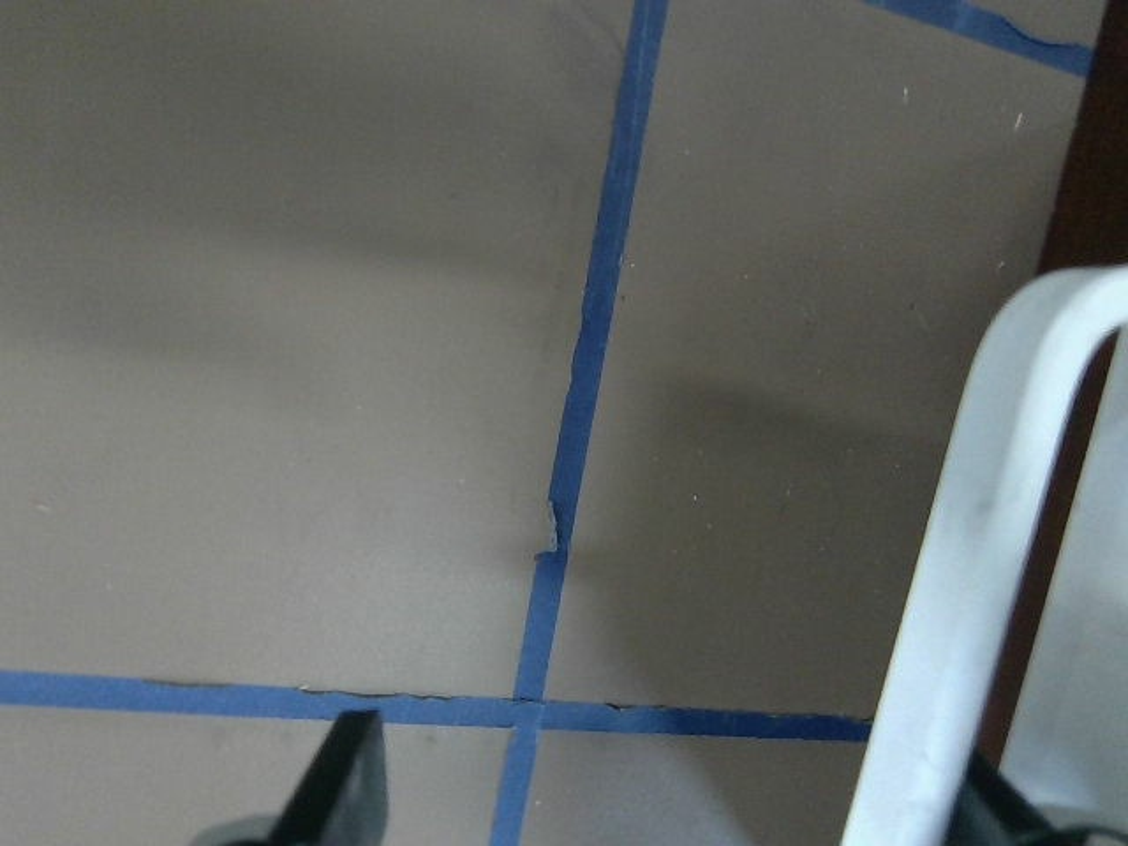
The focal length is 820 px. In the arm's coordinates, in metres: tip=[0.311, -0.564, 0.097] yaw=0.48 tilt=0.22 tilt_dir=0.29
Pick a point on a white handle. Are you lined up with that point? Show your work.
White handle: pixel (987, 529)
Going straight down, the gripper lands at: (537, 570)
Offset right in the image ≈ 0.053 m
Offset up in the image ≈ 0.043 m
Image right, in the arm's axes = (cos(yaw), sin(yaw)) = (cos(0.48), sin(0.48)) = (0.887, 0.462)
Image up, in the arm's axes = (-sin(yaw), cos(yaw)) = (-0.462, 0.887)
Move = offset right × image right + offset up × image up = 0.053 × (0.887, 0.462) + 0.043 × (-0.462, 0.887) = (0.027, 0.063) m
Target = tip + move = (0.311, -0.564) + (0.027, 0.063) = (0.338, -0.501) m
Length of the move = √(0.027² + 0.063²) = 0.069 m
Lined up (within 0.02 m)? 0.069 ≥ 0.02, so no
